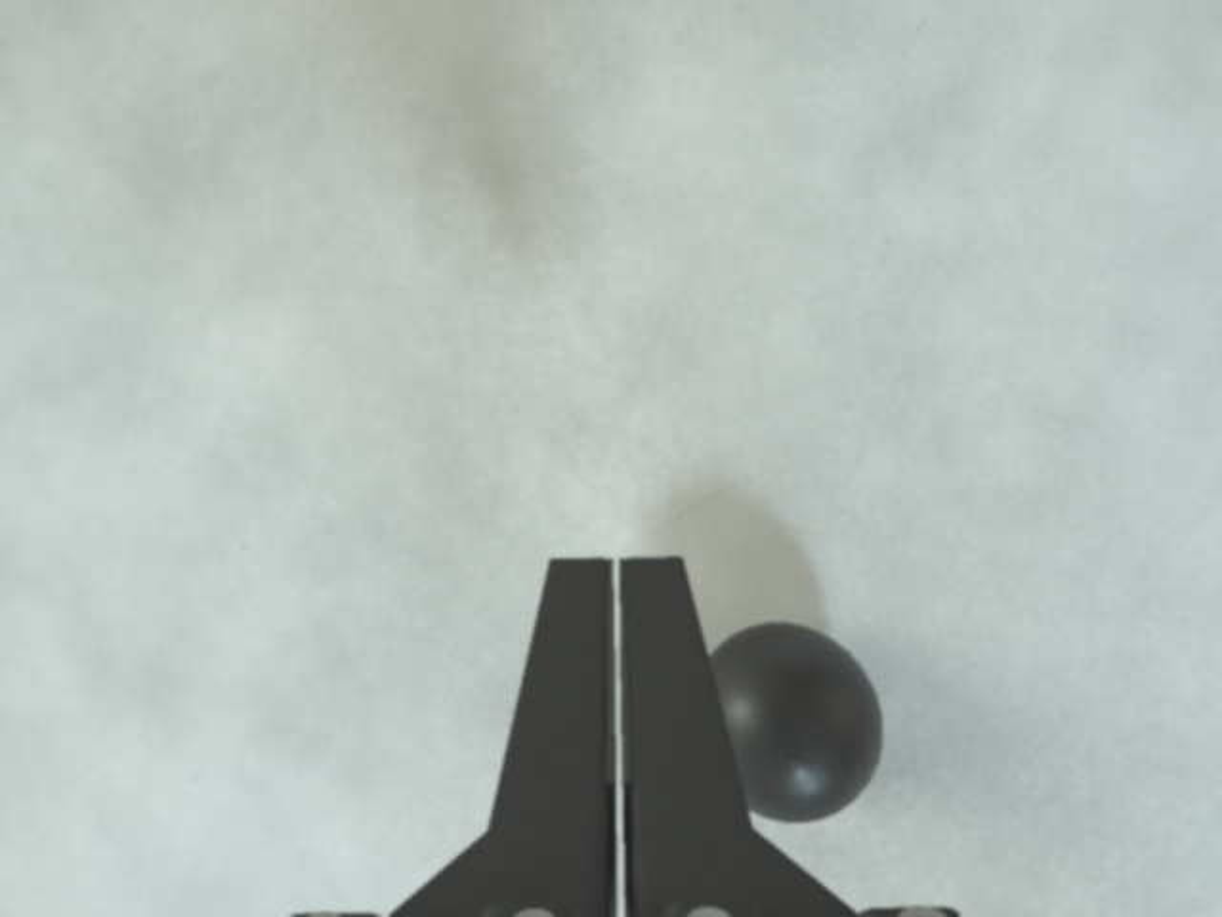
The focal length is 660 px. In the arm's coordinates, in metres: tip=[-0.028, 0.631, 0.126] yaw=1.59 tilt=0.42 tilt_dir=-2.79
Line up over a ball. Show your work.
Ball: pixel (797, 721)
Where the gripper would land: (655, 536)
Offset right in the picture ≈ 0.029 m
Offset up in the picture ≈ -0.028 m
Picture right, in the arm's axes = (cos(yaw), sin(yaw)) = (cos(1.59), sin(1.59)) = (-0.019, 1.000)
Picture up, in the arm's axes = (-sin(yaw), cos(yaw)) = (-1.000, -0.019)
Move = offset right · picture right + offset up · picture up = 0.029 · (-0.019, 1.000) + (-0.028) · (-1.000, -0.019) = (0.027, 0.030) m
Goal = tip + move = (-0.028, 0.631) + (0.027, 0.030) = (-0.001, 0.661) m
Distance to move = √(0.027² + 0.030²) = 0.040 m
Lined up before the move (within 0.02 m)? 0.040 ≥ 0.02, so no
